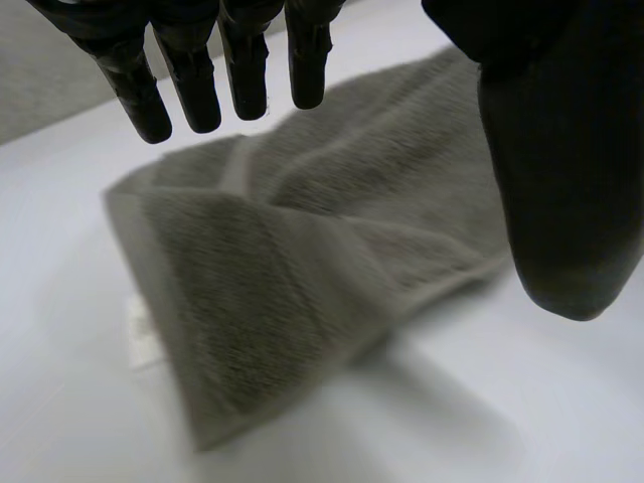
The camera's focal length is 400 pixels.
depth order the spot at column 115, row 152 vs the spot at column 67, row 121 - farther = the spot at column 67, row 121
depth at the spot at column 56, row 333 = 9 inches
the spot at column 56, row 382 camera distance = 8 inches
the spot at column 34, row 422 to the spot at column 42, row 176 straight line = 14 inches
